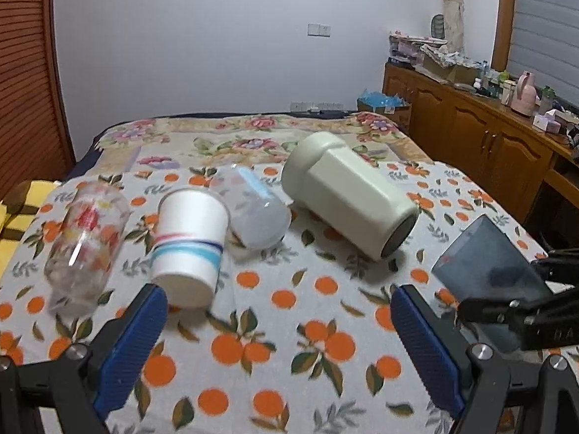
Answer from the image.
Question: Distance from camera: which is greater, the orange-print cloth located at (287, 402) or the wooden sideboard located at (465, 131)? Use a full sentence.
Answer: Between the orange-print cloth located at (287, 402) and the wooden sideboard located at (465, 131), the more distant from the lens is the wooden sideboard.

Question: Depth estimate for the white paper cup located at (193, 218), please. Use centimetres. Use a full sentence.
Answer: The white paper cup located at (193, 218) lies at roughly 23.8 cm from the camera.

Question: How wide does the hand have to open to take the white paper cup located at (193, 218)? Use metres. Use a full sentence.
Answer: A gripper closing on the white paper cup located at (193, 218) needs an opening of about 0.054 m.

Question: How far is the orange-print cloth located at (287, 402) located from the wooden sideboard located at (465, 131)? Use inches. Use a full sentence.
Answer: The distance separating the orange-print cloth located at (287, 402) and the wooden sideboard located at (465, 131) is roughly 68.2 in.

